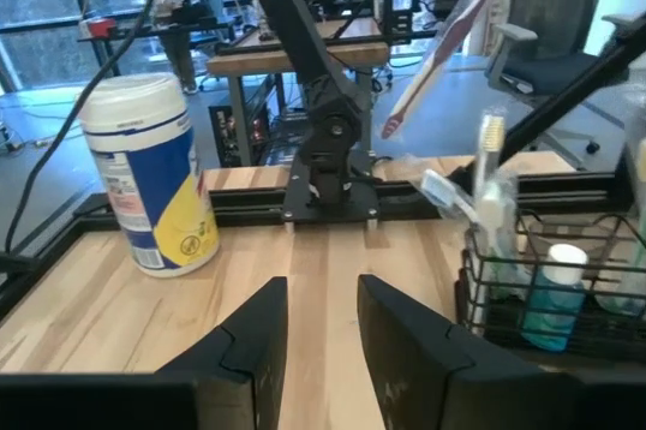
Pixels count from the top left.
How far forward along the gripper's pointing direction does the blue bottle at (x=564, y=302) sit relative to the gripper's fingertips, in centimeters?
14.8 cm

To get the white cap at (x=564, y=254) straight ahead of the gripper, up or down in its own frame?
down

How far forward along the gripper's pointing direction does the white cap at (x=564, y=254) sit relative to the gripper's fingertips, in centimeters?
15.1 cm

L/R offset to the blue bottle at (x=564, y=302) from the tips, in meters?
0.190 m to the right

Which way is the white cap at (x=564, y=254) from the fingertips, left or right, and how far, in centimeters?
18.3 cm to the right

